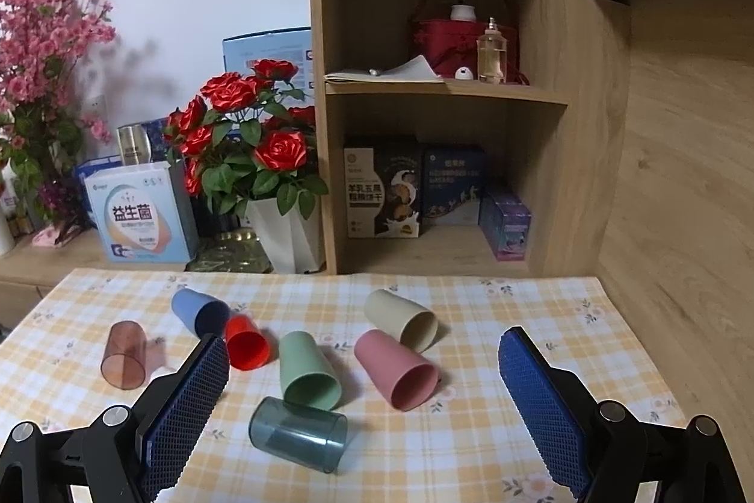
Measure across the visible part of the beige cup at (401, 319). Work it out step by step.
True size ≈ 11.6 cm
Opposite edges: (365, 302), (435, 336)
Size in the image = sqrt((435 - 365)^2 + (336 - 302)^2) = 78 px
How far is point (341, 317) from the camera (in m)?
0.599
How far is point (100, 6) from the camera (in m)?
0.770
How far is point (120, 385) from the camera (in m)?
0.427
